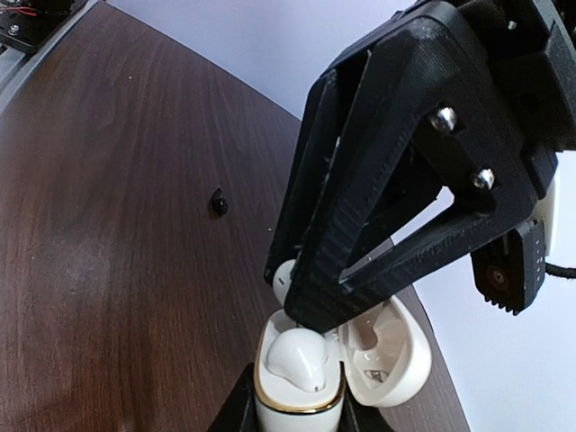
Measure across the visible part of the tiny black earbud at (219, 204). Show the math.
Physical span ≈ 2.5 cm
Endpoints: (214, 192), (223, 215)
Apparent span = √((223 − 214)² + (215 − 192)²) = 25 px
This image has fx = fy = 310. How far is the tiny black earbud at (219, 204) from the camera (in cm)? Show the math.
Depth = focal length × physical span / apparent span = 310 × 2.5 / 25 = 31.0 cm
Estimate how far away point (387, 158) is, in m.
0.065
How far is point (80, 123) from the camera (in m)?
0.213
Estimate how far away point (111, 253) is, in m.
0.181
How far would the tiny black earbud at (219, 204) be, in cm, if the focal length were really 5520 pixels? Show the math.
Depth = focal length × physical span / apparent span = 5520 × 2.5 / 25 = 552.0 cm
